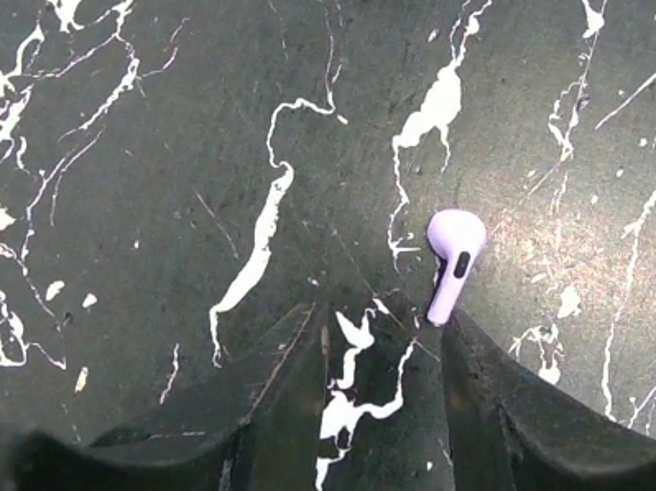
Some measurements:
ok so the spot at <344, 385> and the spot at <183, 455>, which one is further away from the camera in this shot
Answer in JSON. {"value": "spot at <344, 385>"}
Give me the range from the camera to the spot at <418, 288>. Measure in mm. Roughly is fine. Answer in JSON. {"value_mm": 187}
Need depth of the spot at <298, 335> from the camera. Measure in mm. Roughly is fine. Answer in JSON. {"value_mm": 125}
